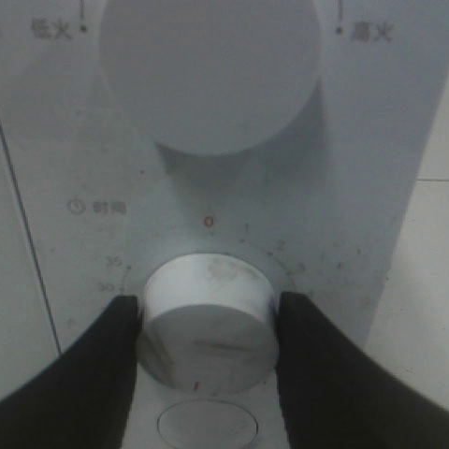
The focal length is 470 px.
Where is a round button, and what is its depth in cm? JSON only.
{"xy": [208, 429], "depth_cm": 16.6}
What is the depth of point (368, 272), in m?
0.125
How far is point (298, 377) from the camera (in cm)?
9.7
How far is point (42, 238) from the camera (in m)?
0.121
